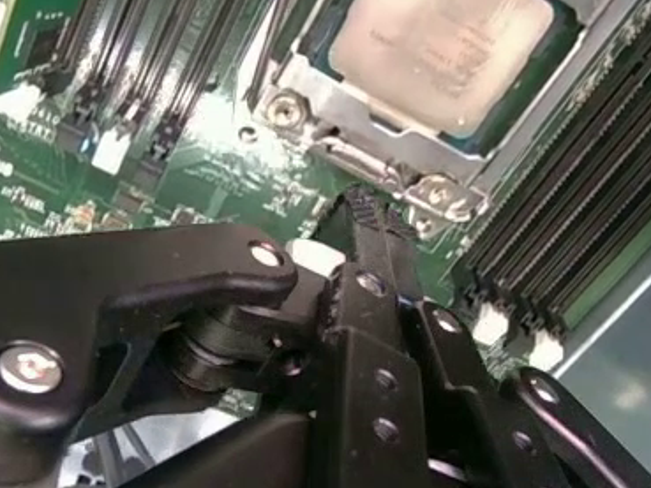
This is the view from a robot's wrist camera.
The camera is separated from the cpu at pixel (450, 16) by 6.5 inches.
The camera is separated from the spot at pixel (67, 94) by 7.0 inches.
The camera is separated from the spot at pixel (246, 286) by 4.2 inches.
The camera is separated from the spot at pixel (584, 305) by 8.4 inches.
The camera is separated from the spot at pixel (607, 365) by 8.1 inches.
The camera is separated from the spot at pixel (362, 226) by 6.2 inches.
